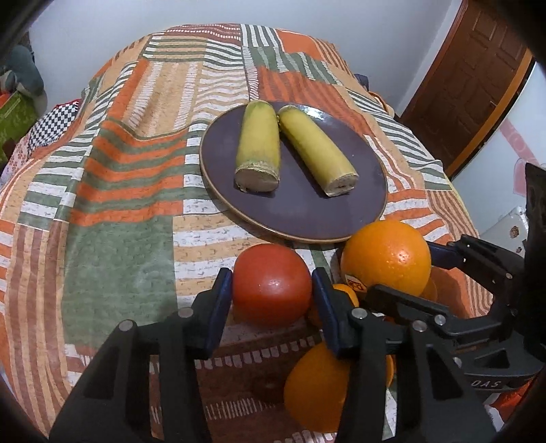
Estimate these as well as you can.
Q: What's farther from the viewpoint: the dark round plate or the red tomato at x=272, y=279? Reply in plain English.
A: The dark round plate is further away.
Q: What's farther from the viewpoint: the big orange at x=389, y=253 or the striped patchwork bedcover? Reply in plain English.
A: The striped patchwork bedcover is further away.
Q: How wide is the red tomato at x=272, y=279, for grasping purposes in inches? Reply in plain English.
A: Something like 1.7 in.
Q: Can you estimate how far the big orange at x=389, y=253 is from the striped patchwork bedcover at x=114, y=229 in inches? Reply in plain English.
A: Straight line: 7.9 in.
